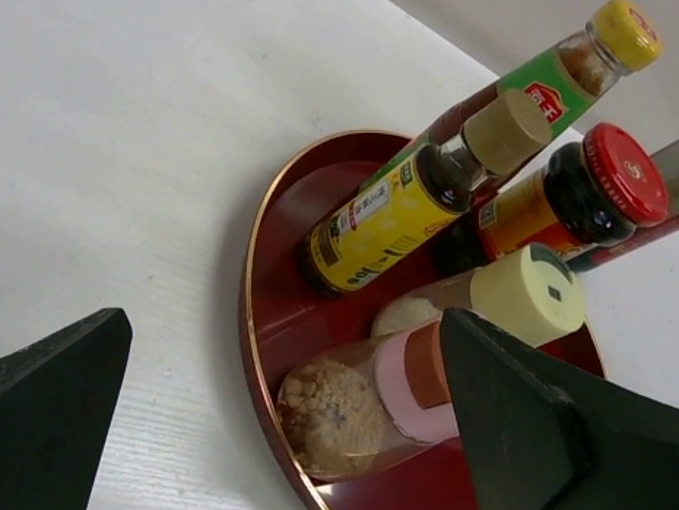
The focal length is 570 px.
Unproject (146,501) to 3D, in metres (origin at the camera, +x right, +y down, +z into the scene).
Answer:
(-0.081, 0.103, 0.231)

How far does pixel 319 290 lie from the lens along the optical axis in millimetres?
328

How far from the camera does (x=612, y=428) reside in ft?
0.237

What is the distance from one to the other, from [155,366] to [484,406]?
18.3cm

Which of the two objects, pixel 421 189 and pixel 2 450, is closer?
pixel 2 450

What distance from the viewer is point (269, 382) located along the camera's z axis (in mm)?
288

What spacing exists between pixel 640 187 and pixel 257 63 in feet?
0.832

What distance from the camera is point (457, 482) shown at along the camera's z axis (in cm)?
33.4

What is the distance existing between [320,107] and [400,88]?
10.8cm

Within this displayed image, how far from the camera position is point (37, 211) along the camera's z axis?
25.6 centimetres

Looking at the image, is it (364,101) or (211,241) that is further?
(364,101)

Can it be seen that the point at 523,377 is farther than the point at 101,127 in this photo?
No

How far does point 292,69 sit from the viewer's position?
1.365 feet

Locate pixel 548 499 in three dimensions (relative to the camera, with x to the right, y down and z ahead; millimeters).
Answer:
(31, 37, 87)

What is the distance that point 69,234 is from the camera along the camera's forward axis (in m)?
0.261

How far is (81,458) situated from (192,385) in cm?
15.3

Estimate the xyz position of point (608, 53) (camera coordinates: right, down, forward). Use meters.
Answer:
(0.118, -0.089, 0.257)

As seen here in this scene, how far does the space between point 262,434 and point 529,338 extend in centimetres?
13.7

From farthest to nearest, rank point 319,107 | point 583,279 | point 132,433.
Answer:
point 583,279
point 319,107
point 132,433

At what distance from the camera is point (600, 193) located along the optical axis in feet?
1.049

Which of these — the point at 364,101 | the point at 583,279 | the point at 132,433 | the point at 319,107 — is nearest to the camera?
the point at 132,433

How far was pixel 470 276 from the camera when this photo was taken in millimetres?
296

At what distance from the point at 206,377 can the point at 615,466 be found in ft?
0.746
